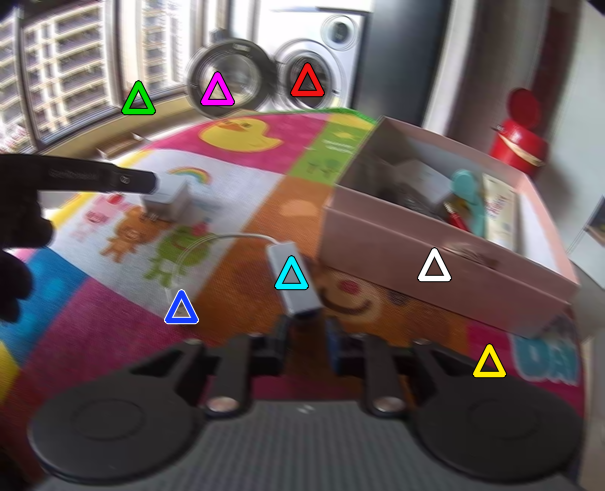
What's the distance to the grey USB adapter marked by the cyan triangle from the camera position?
0.18 metres
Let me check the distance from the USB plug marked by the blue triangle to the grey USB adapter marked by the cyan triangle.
0.08 metres
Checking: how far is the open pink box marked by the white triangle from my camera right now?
0.17 metres
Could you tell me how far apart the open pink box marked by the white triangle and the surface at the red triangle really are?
1.54 metres
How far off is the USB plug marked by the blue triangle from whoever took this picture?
0.17 metres
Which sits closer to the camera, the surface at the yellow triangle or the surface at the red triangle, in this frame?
the surface at the yellow triangle
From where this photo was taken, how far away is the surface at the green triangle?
1.57 metres
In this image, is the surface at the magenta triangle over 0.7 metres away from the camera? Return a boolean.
true
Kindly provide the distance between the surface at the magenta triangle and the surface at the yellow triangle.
1.74 metres
